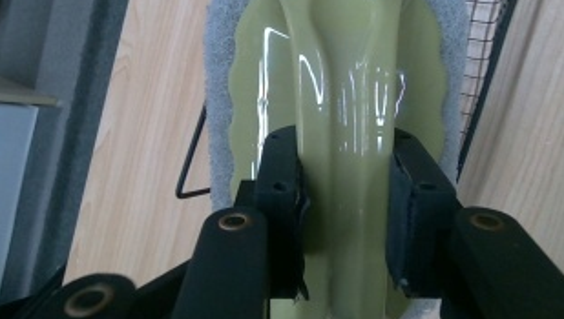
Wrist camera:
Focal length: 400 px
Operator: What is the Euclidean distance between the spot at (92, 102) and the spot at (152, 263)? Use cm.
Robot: 105.1cm
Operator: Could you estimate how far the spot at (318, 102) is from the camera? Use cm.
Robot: 8.5cm
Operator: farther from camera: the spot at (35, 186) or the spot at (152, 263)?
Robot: The spot at (35, 186)
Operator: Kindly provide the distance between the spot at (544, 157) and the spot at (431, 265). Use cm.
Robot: 22.7cm
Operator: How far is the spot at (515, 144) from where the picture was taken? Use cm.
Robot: 26.1cm
